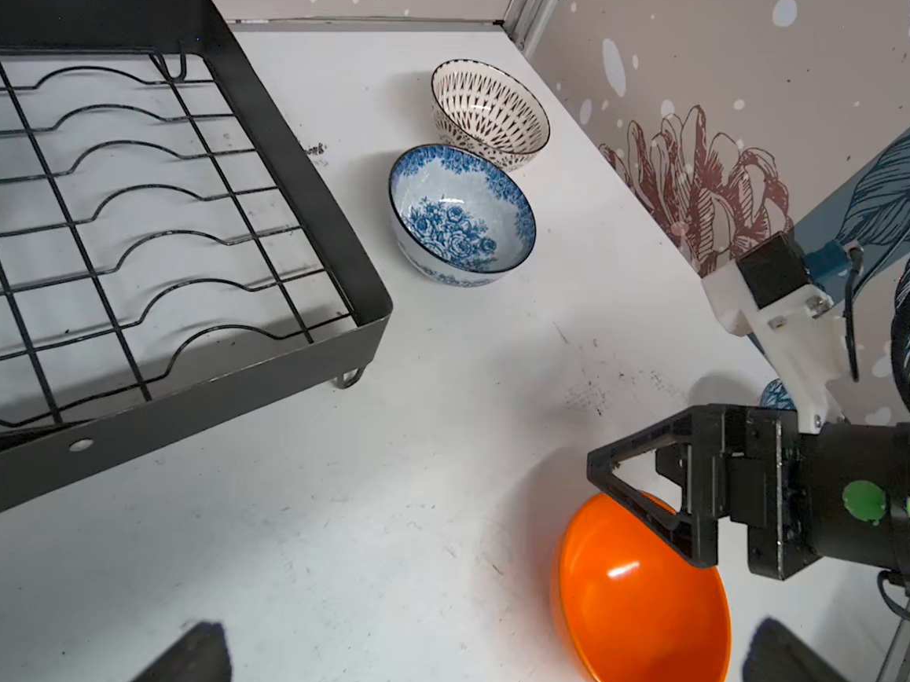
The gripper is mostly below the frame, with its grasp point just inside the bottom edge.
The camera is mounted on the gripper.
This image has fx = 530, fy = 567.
right shift needed to reach the dish rack located at 304,208? (yes/no) No
How far does the TCP still need to travel forward to reach the level of the dish rack located at 304,208, in centimetres? Leave out the unit. 30
